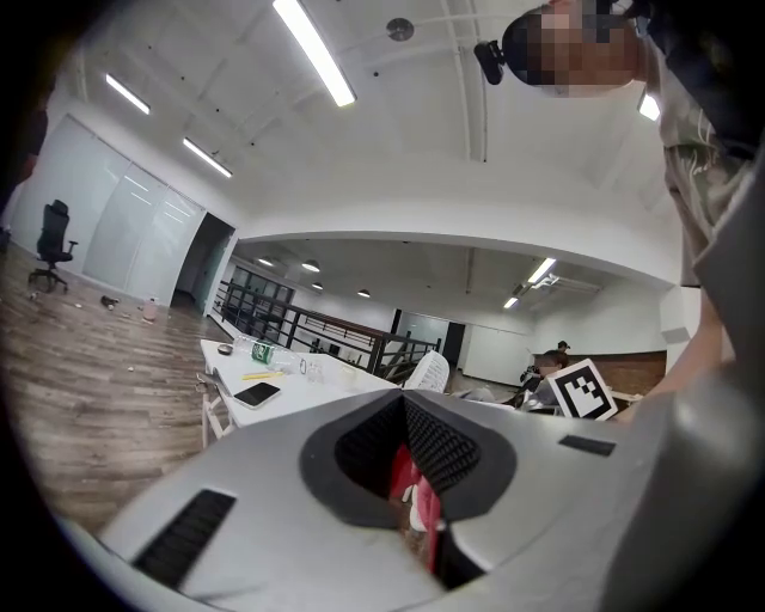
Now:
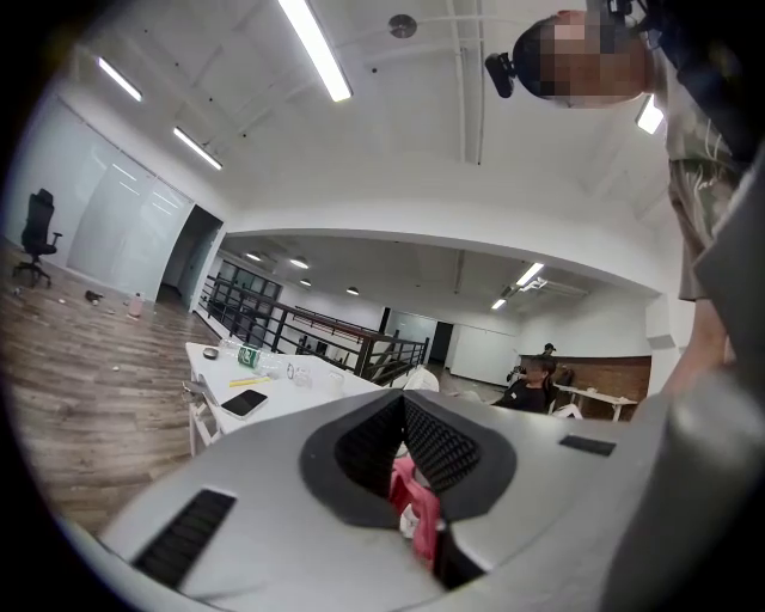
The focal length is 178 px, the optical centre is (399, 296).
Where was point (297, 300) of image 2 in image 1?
[309, 304]
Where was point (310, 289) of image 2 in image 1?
[322, 293]
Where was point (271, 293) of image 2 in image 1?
[284, 298]
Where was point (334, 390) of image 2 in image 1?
[346, 385]
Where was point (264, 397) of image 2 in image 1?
[277, 389]
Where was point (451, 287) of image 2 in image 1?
[462, 287]
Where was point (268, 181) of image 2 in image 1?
[277, 187]
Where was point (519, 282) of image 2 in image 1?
[530, 280]
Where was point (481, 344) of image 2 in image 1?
[493, 344]
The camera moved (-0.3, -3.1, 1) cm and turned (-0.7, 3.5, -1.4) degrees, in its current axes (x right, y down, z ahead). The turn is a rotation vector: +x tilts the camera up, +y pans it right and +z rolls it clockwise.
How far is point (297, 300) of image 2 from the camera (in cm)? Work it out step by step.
In image 1: (309, 304)
Lens distortion: too large to triangulate
Depth ≈ 720.3 cm
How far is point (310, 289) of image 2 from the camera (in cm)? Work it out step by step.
In image 1: (322, 293)
Lens distortion: small
With the camera's turn undone = (322, 293) rotated by (0.7, -3.5, 1.4) degrees = (309, 289)
Shift in x = 309 − 310 = -1 px, too small to triangulate
Depth ≈ 727.8 cm
